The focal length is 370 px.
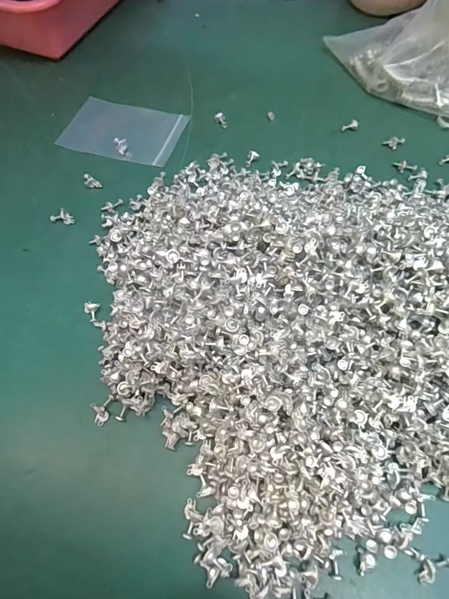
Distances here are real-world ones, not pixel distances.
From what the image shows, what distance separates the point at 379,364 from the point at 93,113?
0.385 m

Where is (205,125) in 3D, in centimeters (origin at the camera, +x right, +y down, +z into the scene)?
(-2.1, -18.5, 39.6)

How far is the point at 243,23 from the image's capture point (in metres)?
0.484

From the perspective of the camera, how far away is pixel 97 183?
14.18 inches

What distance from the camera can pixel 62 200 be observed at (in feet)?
1.157

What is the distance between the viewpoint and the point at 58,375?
0.273 m

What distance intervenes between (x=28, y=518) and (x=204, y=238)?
0.677 feet

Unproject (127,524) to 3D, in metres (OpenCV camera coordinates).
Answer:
(-0.057, 0.133, 0.220)

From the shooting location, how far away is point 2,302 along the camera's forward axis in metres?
0.302

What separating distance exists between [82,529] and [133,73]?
469 mm

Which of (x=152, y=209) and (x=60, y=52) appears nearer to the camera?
(x=152, y=209)

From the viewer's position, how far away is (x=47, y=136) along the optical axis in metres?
0.394

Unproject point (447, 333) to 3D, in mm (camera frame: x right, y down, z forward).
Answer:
(139, 21, 233)

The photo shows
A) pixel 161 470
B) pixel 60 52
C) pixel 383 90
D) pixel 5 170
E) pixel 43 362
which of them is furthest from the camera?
pixel 60 52

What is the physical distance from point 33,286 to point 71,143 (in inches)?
6.70

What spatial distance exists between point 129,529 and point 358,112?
0.427m

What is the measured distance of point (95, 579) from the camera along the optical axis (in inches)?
8.15

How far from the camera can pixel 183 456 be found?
241 millimetres

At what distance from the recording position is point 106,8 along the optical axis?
1.592ft

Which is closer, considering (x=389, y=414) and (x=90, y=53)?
(x=389, y=414)

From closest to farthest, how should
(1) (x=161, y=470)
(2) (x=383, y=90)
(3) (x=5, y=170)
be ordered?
(1) (x=161, y=470), (3) (x=5, y=170), (2) (x=383, y=90)

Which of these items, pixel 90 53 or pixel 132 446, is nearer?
pixel 132 446

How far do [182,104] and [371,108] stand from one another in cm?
20.6
